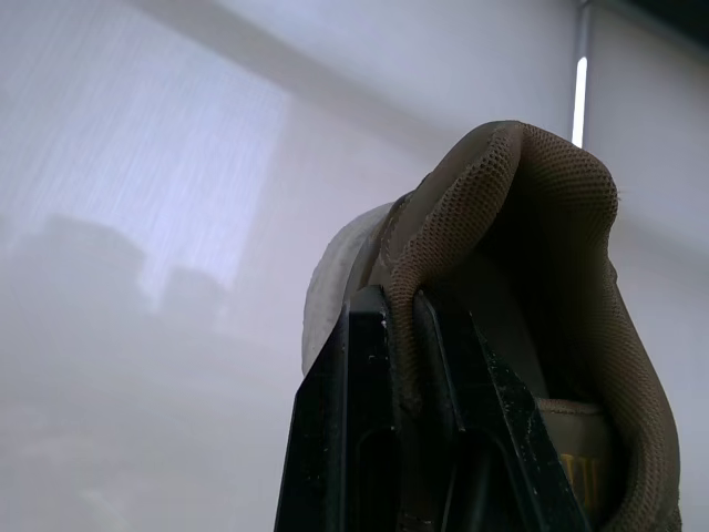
the spot at 363,353 range from camera	2.8in
the spot at 419,419 distance from the spot at 383,264	1.3in
the spot at 419,419 depth estimate	2.8in
Distance (the spot at 471,227, the spot at 627,377)	1.9in
3D distance between the spot at 468,355 and the spot at 363,353	0.7in
